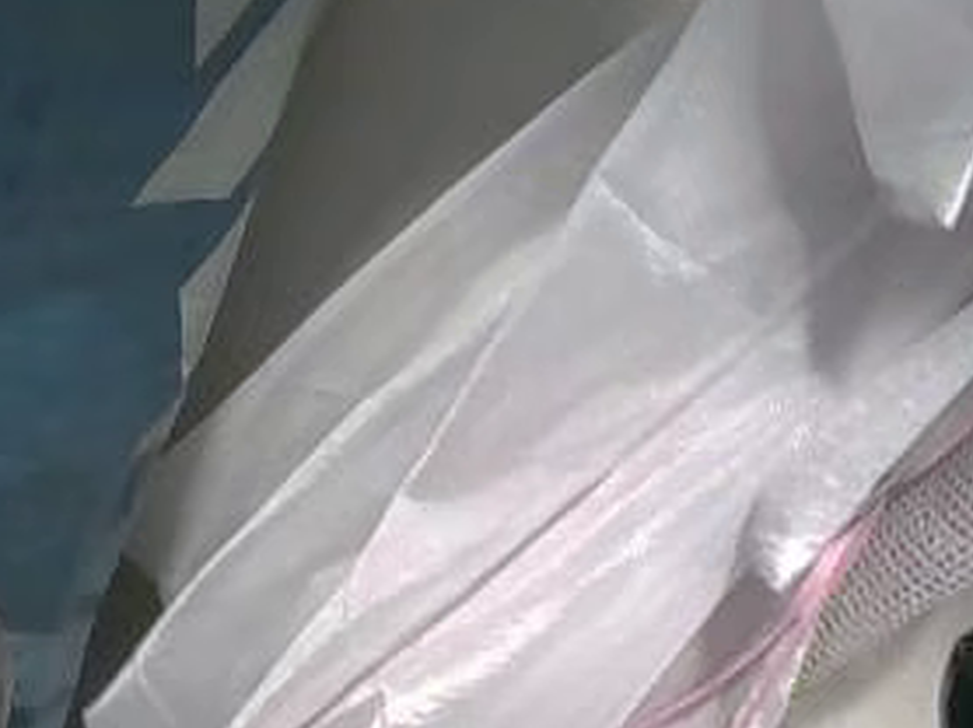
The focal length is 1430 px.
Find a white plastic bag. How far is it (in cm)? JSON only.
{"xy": [470, 565], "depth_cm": 50.6}
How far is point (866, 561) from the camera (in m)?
0.47
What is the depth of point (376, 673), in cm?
54.1
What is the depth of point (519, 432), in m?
0.48
